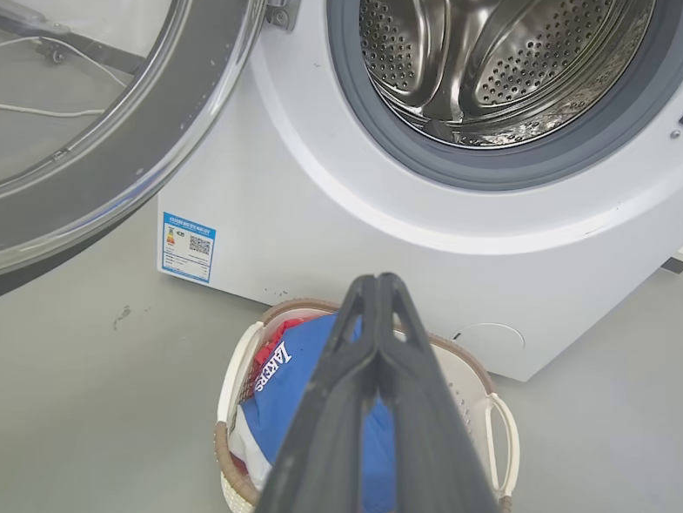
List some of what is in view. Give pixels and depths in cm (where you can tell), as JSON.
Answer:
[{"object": "washing machine", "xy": [370, 247], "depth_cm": 55.0}, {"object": "white woven laundry basket", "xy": [500, 421]}]

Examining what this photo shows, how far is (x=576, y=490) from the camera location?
2.002 feet

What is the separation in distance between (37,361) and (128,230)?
25.2 centimetres

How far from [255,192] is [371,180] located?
0.14 metres

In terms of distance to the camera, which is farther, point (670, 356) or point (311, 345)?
point (670, 356)

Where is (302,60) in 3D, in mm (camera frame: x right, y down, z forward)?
(-39, -195, 430)

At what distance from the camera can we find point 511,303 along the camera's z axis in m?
0.57

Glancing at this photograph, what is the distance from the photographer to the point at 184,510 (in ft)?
1.55

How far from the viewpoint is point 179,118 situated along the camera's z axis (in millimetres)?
289

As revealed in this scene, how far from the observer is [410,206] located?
51.6 centimetres

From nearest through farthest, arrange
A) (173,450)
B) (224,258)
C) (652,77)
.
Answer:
(652,77), (173,450), (224,258)

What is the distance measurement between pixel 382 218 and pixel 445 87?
1.329 feet

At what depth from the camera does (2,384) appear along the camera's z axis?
51.9 cm

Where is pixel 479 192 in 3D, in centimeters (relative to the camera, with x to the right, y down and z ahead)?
(16.3, -7.6, 49.1)

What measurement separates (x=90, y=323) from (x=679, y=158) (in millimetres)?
746

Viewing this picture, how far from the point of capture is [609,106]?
1.391 feet

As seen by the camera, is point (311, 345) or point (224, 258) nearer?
point (311, 345)

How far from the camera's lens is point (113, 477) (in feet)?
1.57
